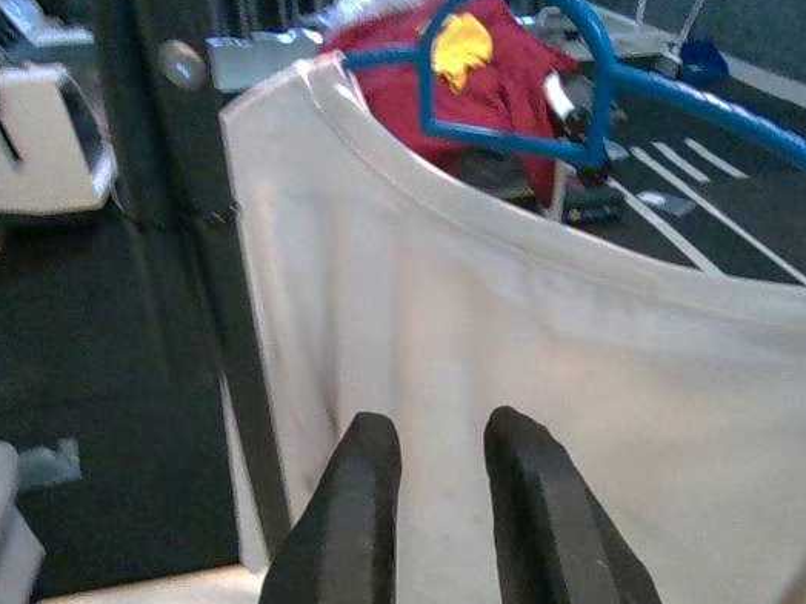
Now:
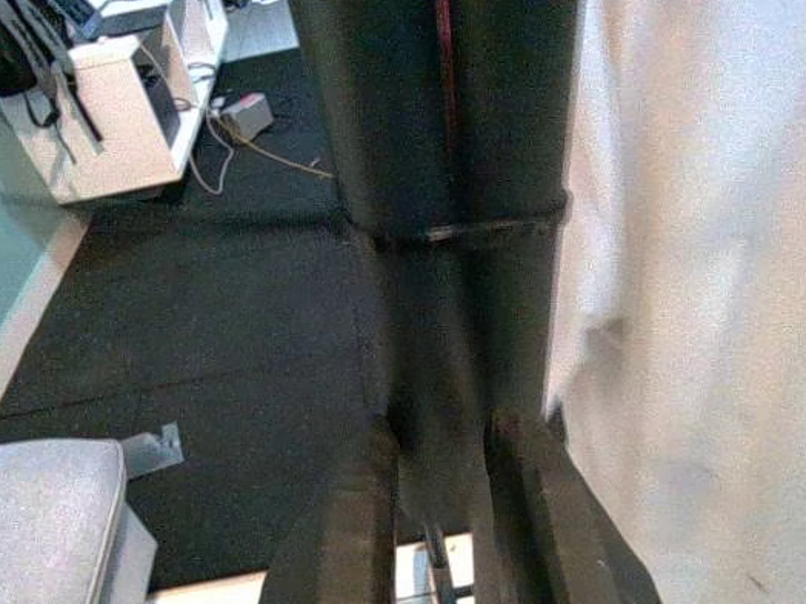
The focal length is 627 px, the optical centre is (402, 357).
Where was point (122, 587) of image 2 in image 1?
[2, 587]
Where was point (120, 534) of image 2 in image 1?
[6, 535]
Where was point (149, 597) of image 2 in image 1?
out of view
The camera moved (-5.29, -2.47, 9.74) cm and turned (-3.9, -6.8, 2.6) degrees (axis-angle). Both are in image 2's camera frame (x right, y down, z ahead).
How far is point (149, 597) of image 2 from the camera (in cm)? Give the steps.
In image 1: out of view, so can't triangulate
Depth by eye ≈ 91.1 cm
